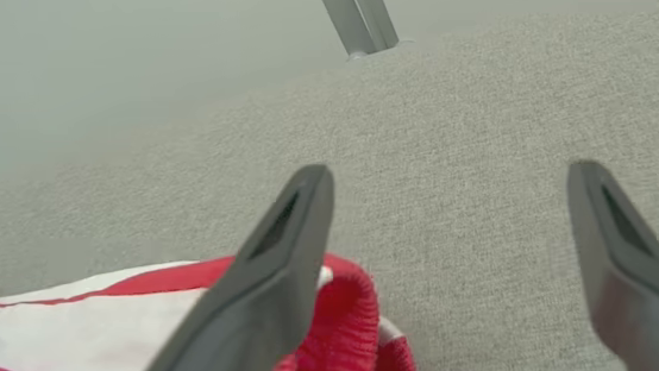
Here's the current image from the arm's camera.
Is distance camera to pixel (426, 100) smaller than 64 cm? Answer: yes
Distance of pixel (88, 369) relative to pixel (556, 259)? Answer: 19.0 cm
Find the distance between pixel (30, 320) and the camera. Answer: 29.5 cm
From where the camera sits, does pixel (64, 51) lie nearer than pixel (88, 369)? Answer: no
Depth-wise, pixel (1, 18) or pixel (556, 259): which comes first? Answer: pixel (556, 259)
